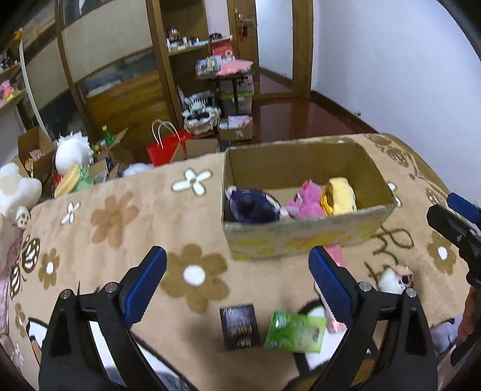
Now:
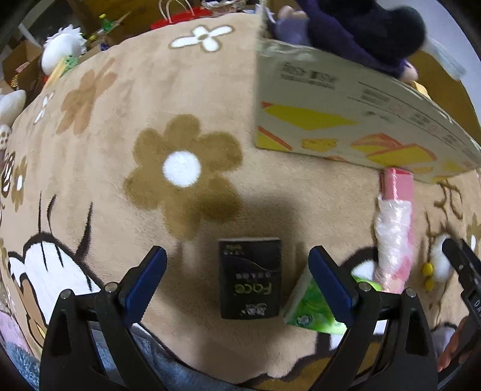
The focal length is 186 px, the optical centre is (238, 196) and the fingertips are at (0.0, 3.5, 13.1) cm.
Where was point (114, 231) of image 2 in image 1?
[155, 311]
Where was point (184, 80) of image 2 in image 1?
[187, 219]
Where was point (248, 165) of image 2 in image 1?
[231, 270]
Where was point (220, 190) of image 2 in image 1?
[218, 284]
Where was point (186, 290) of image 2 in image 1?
[204, 341]
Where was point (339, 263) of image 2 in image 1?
[295, 312]
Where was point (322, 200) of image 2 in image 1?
[276, 281]
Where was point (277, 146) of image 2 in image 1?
[245, 256]
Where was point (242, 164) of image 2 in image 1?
[228, 269]
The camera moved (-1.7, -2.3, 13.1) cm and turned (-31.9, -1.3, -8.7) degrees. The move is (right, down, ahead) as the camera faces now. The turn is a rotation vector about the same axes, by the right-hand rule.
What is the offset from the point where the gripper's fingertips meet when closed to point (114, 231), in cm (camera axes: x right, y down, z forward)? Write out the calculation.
Match in image 1: (155, 311)
Lens distortion: too large to triangulate
Depth ≈ 14.8 cm
Right of the camera ≈ -11.8 cm
Down from the camera ≈ 3.3 cm
From the fingertips = (right, down, depth) - fingertips = (-11.8, 3.3, 14.8) - (0.0, 3.5, 13.1) = (-11.8, -0.2, 1.7) cm
Between the fingers? no
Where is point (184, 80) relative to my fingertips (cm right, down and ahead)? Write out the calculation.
Match in image 1: (187, 219)
Lens distortion: too large to triangulate
Depth ≈ 17.6 cm
Right of the camera ≈ -6.2 cm
Down from the camera ≈ -13.2 cm
From the fingertips = (right, down, depth) - fingertips = (-6.2, -13.2, 17.6) - (0.0, 3.5, 13.1) = (-6.2, -16.7, 4.5) cm
Between the fingers? no
